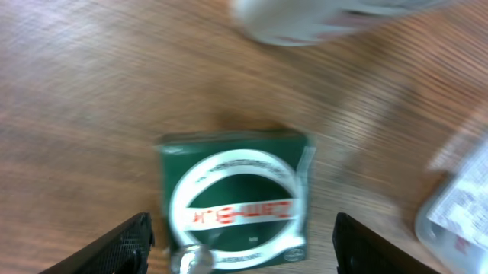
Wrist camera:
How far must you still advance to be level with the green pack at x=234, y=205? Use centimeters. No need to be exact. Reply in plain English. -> Counting only the direction the gripper points, the green pack at x=234, y=205 is ahead of the jaw tips by 1 cm.
